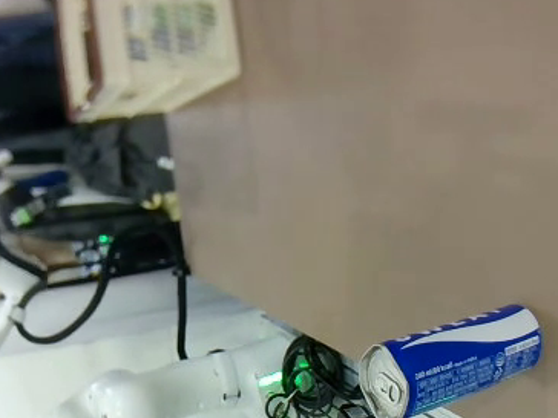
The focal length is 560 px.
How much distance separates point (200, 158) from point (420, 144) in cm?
58.4

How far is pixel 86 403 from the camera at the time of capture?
2.738 ft

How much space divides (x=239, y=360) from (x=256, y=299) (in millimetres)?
189

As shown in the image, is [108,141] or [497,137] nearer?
[497,137]

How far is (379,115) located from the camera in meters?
0.510

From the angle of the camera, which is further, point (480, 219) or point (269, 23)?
point (269, 23)

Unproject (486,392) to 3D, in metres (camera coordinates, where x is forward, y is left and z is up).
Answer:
(0.412, -0.171, -0.141)

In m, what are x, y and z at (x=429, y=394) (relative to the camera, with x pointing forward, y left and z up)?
(0.316, -0.093, -0.108)

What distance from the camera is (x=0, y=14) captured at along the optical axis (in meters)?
1.505

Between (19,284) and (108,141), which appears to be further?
(108,141)

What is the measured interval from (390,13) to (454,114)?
117 millimetres

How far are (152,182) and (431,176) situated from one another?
1.190 m

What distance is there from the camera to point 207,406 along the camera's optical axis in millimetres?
919

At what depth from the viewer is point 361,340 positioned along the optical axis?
57.6 cm

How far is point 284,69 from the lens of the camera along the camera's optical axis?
663mm

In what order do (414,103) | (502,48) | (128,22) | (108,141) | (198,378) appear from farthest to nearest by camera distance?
(108,141)
(198,378)
(128,22)
(414,103)
(502,48)

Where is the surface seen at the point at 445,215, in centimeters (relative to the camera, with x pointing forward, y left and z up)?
(44.5, -13.6, -0.3)

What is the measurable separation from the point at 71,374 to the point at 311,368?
3.508 ft

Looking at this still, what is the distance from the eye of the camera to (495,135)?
0.386 metres

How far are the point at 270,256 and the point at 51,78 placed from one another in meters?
1.098

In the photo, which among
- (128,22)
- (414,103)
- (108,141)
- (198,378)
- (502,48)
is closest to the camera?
(502,48)

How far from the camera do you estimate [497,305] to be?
0.400 m

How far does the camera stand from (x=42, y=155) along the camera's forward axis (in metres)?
1.620
